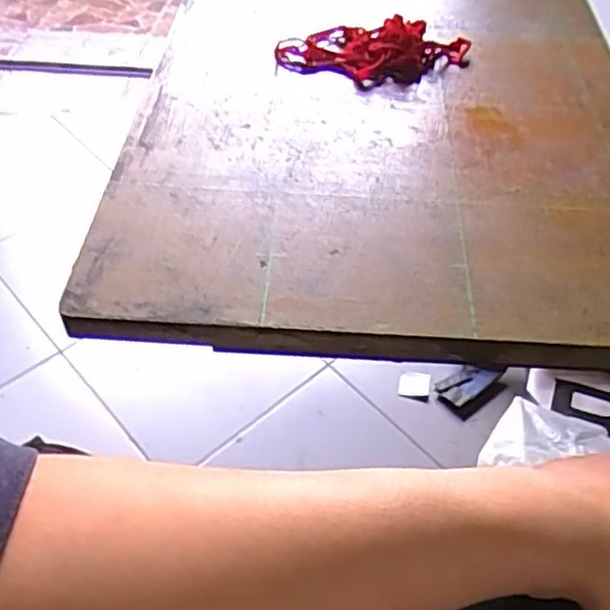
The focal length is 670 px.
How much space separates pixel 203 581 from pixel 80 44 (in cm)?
223.7

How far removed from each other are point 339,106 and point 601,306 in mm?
213

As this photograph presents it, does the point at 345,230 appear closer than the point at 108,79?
Yes

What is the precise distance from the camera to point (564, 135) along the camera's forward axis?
1.360 feet

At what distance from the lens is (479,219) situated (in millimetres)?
365

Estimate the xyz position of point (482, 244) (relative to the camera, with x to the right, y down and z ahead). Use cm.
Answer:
(9.5, -3.2, 35.4)

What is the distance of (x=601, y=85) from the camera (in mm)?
448

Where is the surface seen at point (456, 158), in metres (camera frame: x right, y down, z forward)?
(0.091, -0.088, 0.399)

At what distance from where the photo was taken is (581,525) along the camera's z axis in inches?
7.90

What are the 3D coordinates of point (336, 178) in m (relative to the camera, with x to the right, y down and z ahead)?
(0.018, -0.073, 0.386)

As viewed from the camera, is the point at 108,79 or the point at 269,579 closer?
the point at 269,579

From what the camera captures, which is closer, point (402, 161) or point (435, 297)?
point (435, 297)

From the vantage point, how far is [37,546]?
0.18 metres

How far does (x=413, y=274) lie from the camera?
0.34 m

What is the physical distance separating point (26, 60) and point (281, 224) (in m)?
2.09

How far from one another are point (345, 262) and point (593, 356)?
0.13 metres

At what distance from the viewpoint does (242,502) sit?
0.671 ft

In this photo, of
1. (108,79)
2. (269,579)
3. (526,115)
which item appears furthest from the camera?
(108,79)

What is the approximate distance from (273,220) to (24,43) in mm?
2172

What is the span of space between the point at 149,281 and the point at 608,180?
0.27 metres

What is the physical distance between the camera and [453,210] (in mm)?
369

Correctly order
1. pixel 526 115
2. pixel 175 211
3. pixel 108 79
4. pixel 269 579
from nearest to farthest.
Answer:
pixel 269 579 < pixel 175 211 < pixel 526 115 < pixel 108 79

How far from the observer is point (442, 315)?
1.046 feet
